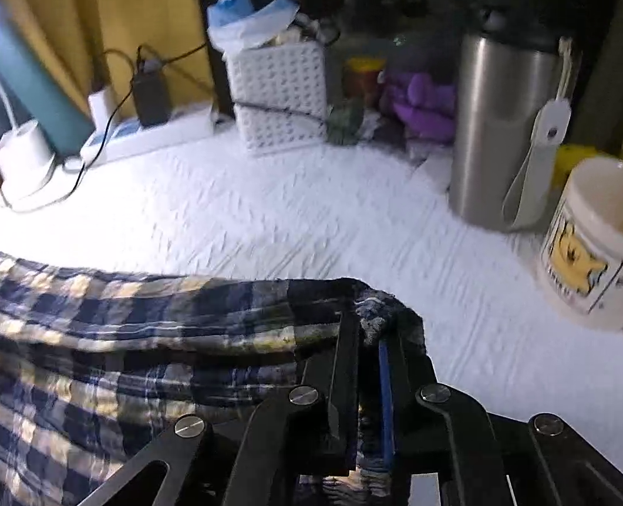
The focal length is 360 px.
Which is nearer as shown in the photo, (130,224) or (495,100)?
(495,100)

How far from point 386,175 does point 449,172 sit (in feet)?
0.195

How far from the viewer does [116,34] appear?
0.348 m

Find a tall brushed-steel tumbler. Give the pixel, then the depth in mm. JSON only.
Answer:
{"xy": [505, 124], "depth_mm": 197}

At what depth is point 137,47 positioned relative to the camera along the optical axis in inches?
14.39

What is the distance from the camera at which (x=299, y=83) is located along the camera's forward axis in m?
0.328

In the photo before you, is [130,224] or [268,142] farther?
[268,142]

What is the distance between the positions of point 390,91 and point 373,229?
19.8 cm

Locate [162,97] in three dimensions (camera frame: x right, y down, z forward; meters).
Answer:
(-0.191, -0.187, 0.395)

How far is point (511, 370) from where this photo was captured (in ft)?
0.606

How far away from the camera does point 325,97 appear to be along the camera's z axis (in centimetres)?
35.0

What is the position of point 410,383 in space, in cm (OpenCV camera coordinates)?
(2.3, 3.2, 8.2)

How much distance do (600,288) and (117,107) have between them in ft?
1.776

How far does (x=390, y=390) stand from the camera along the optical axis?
0.264 ft

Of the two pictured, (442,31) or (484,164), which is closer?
(484,164)

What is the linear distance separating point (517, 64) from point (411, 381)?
18.8 centimetres

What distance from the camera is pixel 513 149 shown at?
0.204 metres

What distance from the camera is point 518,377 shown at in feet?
0.593
